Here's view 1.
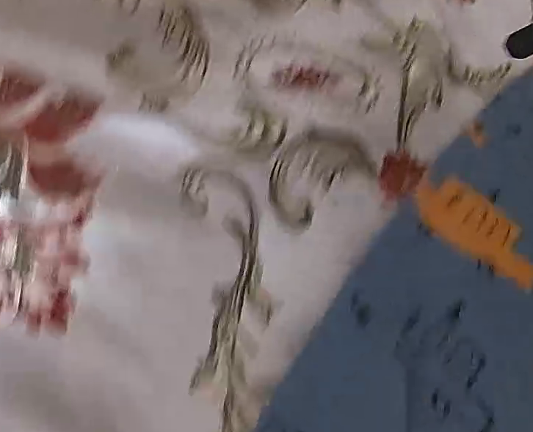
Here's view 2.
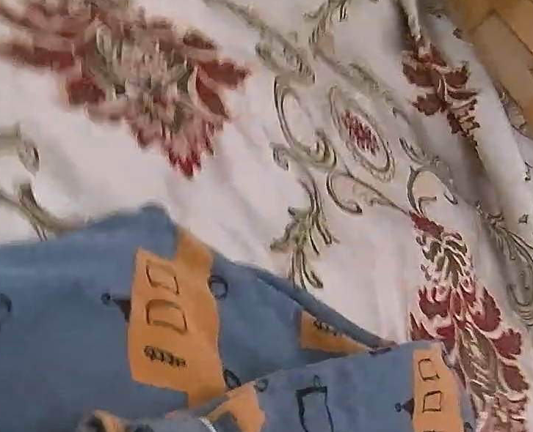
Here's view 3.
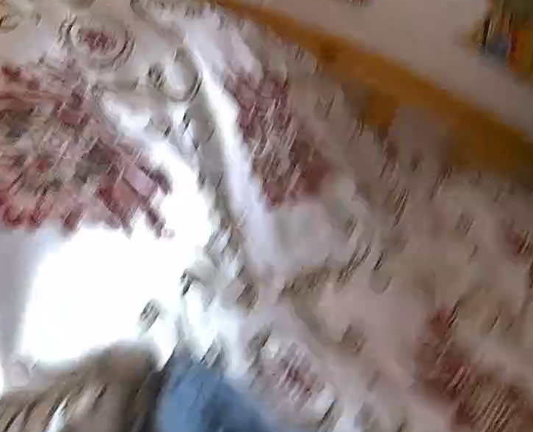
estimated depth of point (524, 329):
22.3 inches
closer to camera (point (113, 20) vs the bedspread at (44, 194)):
The bedspread at (44, 194)
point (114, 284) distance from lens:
9.2 inches
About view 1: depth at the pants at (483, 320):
9.6 inches
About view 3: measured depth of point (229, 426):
8.0 inches
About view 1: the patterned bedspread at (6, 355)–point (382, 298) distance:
6.5 inches
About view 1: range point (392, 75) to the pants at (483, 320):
6.0 inches
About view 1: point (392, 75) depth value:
12.4 inches
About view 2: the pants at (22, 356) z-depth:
5.8 inches
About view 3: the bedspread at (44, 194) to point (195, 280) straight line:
4.4 inches
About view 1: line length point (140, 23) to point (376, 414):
9.0 inches
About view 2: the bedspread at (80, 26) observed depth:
11.7 inches
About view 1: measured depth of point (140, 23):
11.1 inches
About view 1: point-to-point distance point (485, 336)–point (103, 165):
7.5 inches
